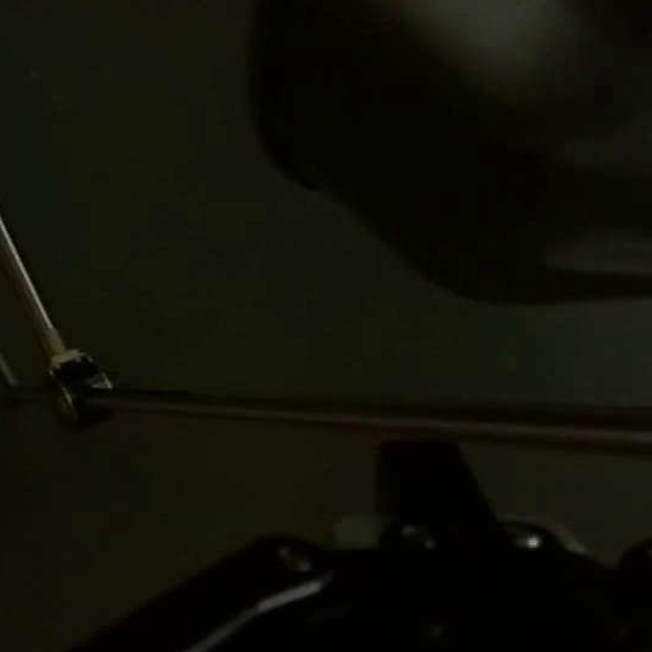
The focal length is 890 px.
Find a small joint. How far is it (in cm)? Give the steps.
Position in the image: (76, 376)
Endpoints: (67, 351), (91, 424)
Span in pixels = sqrt((91 - 67)^2 + (424 - 351)^2) = 77 px
Physical span: about 5.8 cm
Distance = focal length * physical span / span in pixels = 890 * 5.8 / 77 = 67.0 cm
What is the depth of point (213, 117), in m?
0.878
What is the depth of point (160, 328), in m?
0.861
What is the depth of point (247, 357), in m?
0.869
